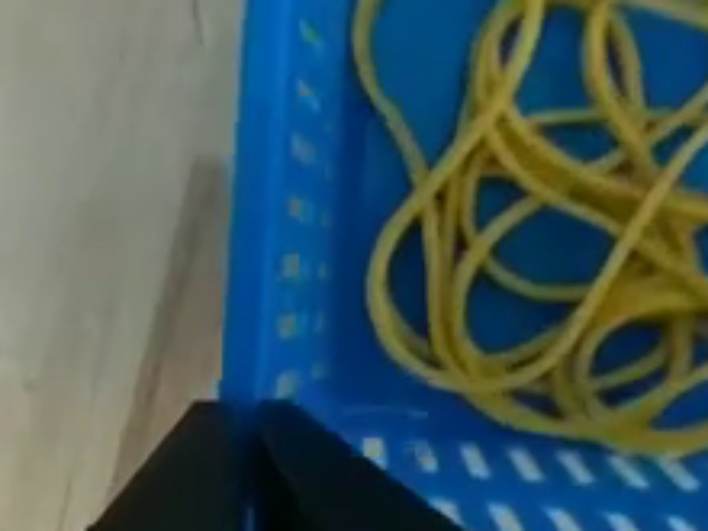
- In this picture, how far from the camera is the spot at pixel (387,394), in inches? A rough figure will do.
- about 7 in
- I want to know how far the spot at pixel (690,429) is from the camera. Report lengths in inches. A rough figure will do.
- about 7 in
- Please report the distance between the lens and the blue tray at (654,529). Report lengths in inches. A rough figure will do.
- about 6 in
- depth of the spot at pixel (490,471)
Report lengths in inches. A rough figure will do.
- about 6 in
- distance from camera to the spot at pixel (88,374), in inches? A rough figure will do.
- about 6 in
- At what distance from the camera does the spot at pixel (387,230) appear, in inches? A rough figure will do.
- about 6 in
- Please tell me the depth of the spot at pixel (62,136) as seen from the camera. Report lengths in inches. A rough figure will do.
- about 6 in
- what's the real distance the spot at pixel (62,136) to the blue tray at (654,529)
Report lengths in inches. A rough figure will do.
- about 4 in
